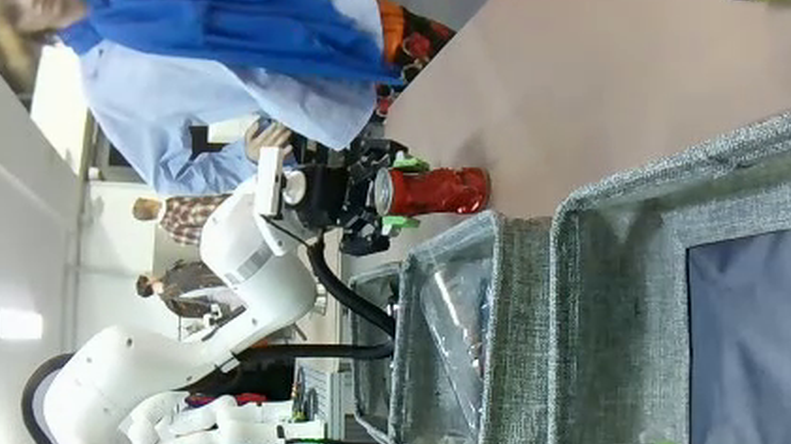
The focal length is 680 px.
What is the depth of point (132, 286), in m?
5.262
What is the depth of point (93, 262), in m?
5.208
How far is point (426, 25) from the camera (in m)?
1.278
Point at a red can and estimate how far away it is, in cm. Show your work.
Pixel: (439, 189)
Edges: (375, 193), (488, 190)
Size in the image = sqrt((488 - 375)^2 + (193 - 190)^2) = 113 px
Real size: about 12.7 cm
Distance = focal length * real size / size in the image = 680 * 12.7 / 113 = 76.4 cm
